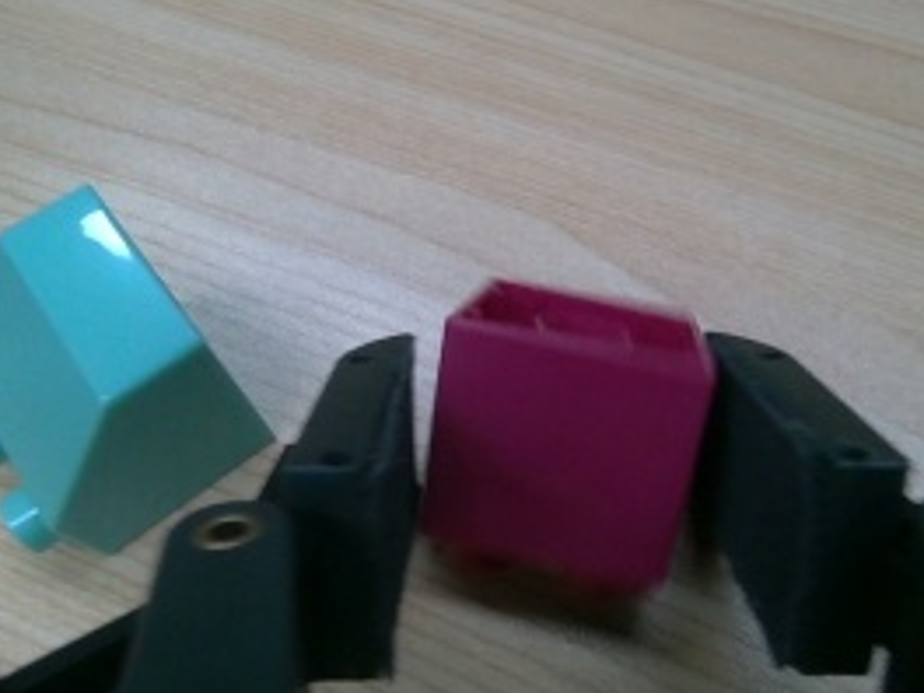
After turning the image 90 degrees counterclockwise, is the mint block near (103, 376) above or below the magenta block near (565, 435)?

below

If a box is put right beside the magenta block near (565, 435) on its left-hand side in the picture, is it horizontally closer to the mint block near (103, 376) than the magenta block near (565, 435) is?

yes

